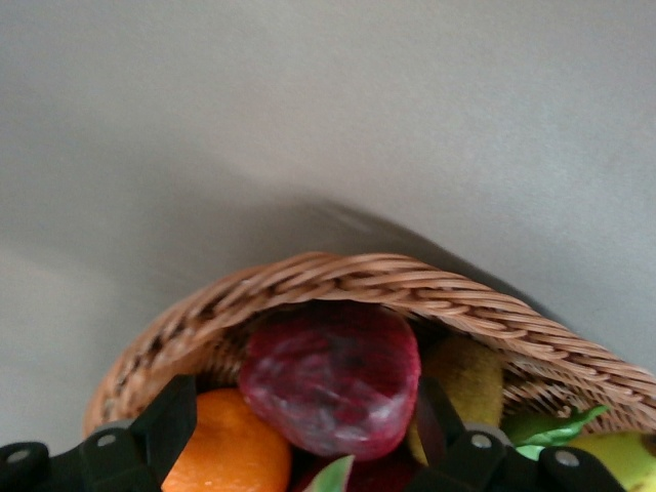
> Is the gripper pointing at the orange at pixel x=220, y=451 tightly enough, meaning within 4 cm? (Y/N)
N.
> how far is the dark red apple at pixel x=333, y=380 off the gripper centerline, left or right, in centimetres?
About 1.1 cm to the right.
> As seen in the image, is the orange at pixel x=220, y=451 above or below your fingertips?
The orange at pixel x=220, y=451 appears below the fingertips in the image.
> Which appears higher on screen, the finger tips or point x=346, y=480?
In the photo, the finger tips appear higher than point x=346, y=480.
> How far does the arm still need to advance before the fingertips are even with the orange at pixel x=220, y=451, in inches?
It's 0.8 in.
